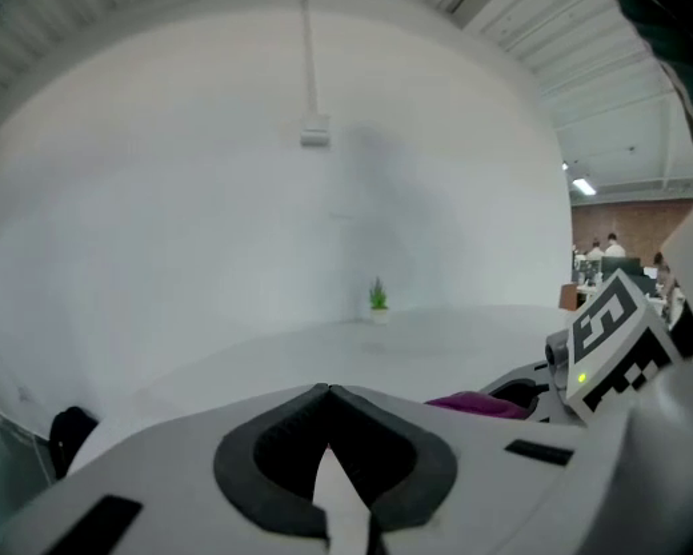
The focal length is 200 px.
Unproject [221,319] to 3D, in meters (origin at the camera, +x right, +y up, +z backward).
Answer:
(-0.351, -0.118, -0.498)

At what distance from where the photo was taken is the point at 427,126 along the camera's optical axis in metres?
0.658

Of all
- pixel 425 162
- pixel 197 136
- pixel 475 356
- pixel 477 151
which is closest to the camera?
pixel 475 356

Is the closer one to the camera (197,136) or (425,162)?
(197,136)

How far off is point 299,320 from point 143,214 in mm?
570

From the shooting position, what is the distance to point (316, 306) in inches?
22.83

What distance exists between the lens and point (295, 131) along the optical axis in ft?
1.717

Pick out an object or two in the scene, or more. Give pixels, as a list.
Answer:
- cloth (483, 406)

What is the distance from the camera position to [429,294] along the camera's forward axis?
0.702 m

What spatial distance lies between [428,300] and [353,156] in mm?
544

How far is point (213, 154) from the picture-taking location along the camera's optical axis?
1.503 feet

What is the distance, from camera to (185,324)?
18.28 inches

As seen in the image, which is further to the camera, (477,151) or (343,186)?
(477,151)

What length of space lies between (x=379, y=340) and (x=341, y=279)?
8.47 inches

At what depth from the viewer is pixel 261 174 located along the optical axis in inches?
19.97

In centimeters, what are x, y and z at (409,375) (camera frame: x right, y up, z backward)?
(11.5, -17.2, -33.1)

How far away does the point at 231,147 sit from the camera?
1.548 ft

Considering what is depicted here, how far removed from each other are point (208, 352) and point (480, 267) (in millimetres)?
1044
